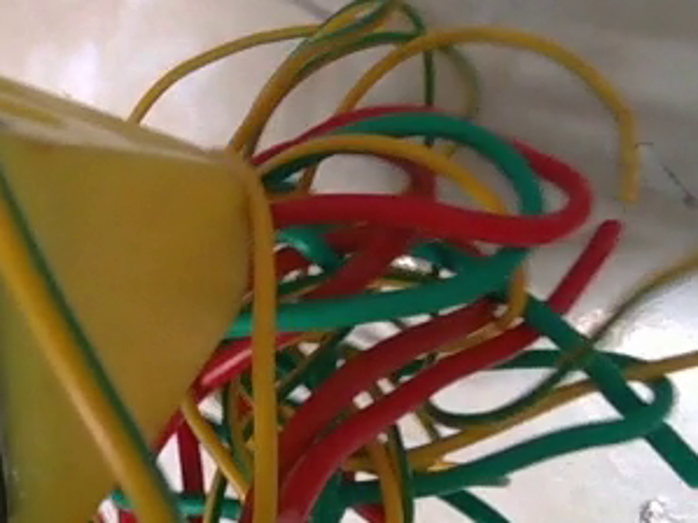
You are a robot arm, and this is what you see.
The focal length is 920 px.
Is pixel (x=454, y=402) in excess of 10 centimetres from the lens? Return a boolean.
true
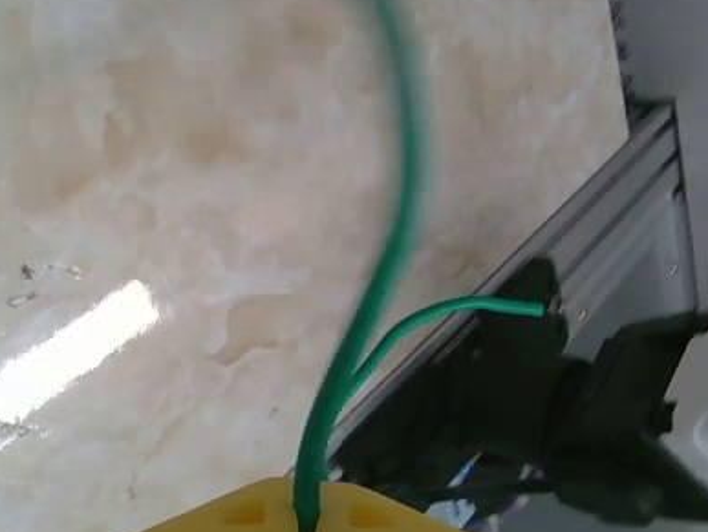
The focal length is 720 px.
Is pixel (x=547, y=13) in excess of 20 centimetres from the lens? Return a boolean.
true
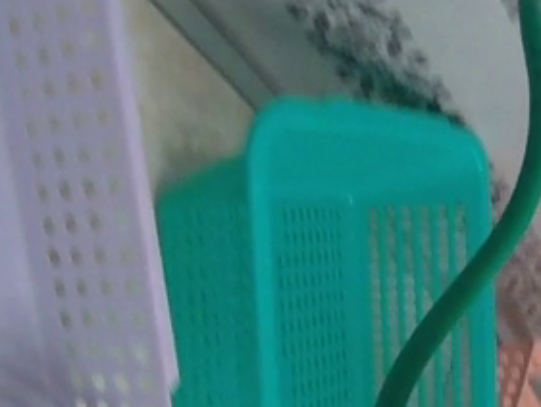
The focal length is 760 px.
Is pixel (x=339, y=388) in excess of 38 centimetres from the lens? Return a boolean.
true
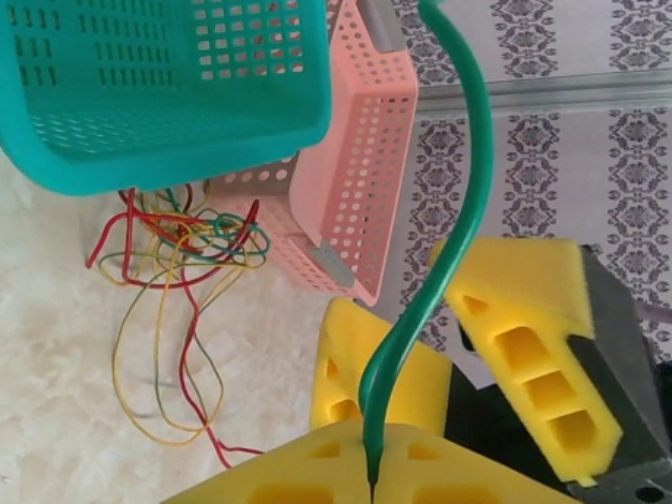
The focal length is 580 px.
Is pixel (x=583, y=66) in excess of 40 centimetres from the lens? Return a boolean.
true
